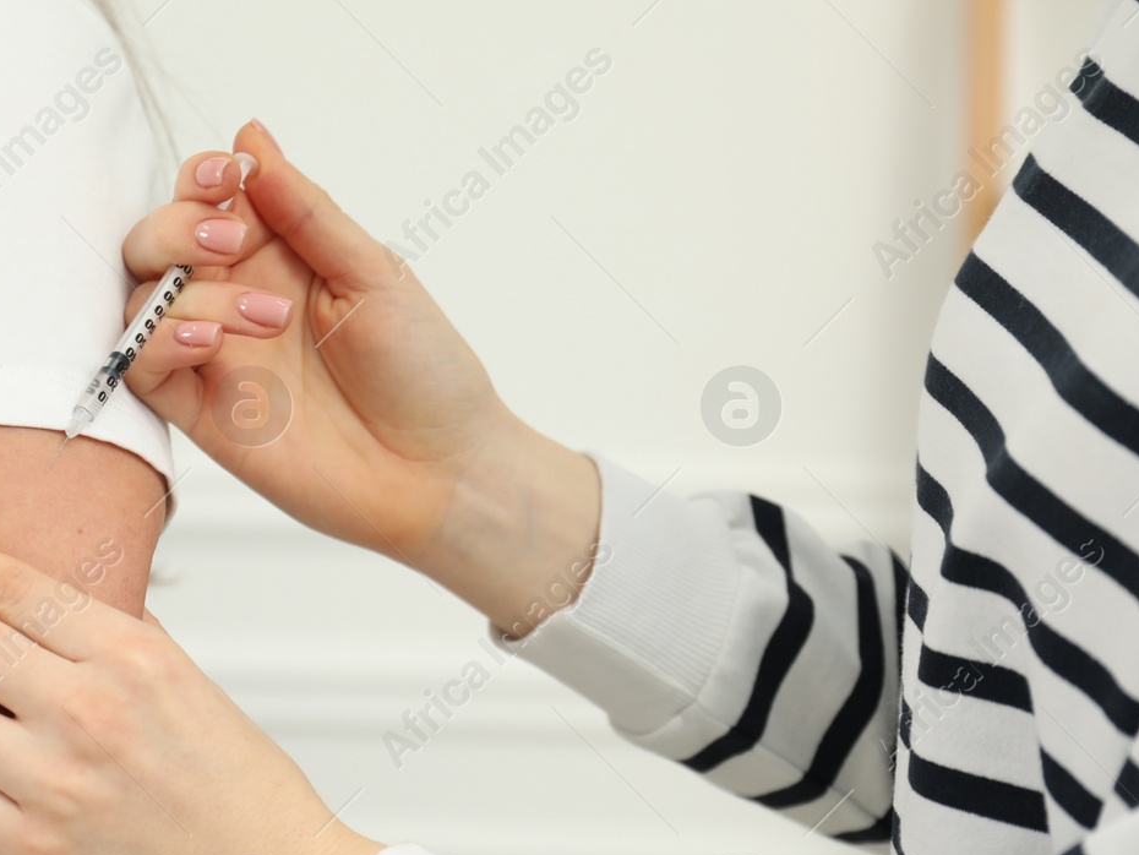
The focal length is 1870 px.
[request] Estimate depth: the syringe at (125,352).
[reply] 0.734 m
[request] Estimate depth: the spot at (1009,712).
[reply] 0.679 m
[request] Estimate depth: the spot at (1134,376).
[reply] 0.606 m
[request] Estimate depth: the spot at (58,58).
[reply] 0.739 m
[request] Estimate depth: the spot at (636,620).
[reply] 0.932 m
